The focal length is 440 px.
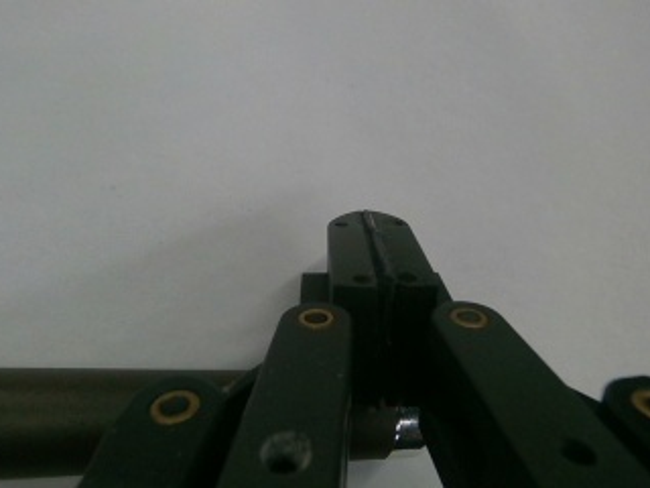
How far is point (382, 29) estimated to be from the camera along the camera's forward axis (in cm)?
15.1

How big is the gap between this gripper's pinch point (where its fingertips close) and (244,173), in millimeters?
38

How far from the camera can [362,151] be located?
135mm

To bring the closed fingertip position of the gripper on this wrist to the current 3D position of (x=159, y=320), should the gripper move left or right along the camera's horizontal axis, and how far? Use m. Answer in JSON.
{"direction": "left", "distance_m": 0.047}

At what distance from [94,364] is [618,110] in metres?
0.216

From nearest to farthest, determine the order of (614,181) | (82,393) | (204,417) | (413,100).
(204,417)
(82,393)
(413,100)
(614,181)

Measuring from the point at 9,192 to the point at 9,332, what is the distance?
0.031 meters

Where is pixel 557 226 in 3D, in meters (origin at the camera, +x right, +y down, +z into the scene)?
(0.083, -0.006, 0.158)

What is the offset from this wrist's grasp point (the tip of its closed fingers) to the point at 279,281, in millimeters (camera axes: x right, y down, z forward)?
(-20, 8, 4)

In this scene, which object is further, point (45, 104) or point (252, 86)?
point (252, 86)

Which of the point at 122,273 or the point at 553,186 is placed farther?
the point at 553,186

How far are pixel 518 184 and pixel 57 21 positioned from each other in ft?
0.488

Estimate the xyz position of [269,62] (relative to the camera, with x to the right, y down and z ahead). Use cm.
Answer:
(-1.7, -5.4, 13.1)

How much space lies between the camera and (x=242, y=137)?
0.400ft

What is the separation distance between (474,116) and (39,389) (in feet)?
0.487

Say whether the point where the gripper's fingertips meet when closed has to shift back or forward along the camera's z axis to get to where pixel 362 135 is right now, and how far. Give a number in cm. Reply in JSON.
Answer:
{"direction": "forward", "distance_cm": 2.5}

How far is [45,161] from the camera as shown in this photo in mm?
102

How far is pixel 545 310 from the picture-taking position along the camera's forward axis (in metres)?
0.147

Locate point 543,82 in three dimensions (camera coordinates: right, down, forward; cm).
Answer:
(8.7, -6.4, 17.5)

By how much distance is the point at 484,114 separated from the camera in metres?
0.159

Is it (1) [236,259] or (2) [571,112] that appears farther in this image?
(2) [571,112]

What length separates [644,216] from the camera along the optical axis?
7.00 inches

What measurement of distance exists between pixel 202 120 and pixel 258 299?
5.1 centimetres

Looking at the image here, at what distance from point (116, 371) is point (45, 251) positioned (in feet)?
0.123

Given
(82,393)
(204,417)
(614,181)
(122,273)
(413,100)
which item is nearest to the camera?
(204,417)

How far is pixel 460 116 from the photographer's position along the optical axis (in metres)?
0.154

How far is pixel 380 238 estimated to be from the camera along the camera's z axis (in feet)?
0.298
